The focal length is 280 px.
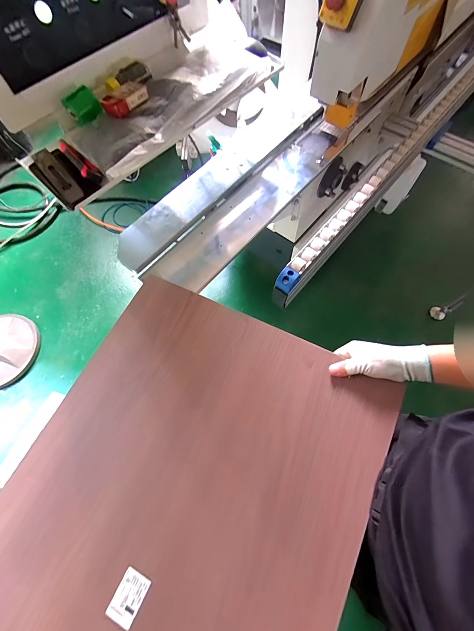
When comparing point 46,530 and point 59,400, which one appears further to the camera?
point 59,400

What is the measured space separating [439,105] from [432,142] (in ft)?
0.575

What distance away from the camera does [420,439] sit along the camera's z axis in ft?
1.245

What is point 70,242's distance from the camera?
2053 mm

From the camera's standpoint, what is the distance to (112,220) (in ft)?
7.029

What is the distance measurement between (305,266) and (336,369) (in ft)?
0.884

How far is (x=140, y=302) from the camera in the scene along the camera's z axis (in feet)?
1.991

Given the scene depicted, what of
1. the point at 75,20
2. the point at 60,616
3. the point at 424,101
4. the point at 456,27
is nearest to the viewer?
the point at 60,616

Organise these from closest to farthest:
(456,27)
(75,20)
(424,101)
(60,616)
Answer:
1. (60,616)
2. (75,20)
3. (456,27)
4. (424,101)

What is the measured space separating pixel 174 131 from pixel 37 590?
84.5 centimetres

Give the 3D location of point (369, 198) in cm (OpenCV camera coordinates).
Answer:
(35.8, -31.6, 76.0)

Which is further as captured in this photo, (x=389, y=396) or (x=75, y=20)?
(x=75, y=20)

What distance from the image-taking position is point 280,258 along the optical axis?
1262 millimetres

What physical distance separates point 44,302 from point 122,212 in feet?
2.837

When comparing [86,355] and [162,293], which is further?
[86,355]

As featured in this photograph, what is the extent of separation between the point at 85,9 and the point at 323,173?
0.687m

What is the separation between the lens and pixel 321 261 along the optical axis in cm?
72.8

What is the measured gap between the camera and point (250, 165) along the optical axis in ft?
4.078

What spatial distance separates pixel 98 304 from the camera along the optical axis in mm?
1801

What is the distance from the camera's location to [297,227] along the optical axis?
3.418ft

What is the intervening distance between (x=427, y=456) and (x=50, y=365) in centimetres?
186.2

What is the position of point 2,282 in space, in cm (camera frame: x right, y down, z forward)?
(-160.5, -22.4, 192.7)

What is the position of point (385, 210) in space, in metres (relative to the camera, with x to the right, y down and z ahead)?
(0.947, -0.668, 1.797)
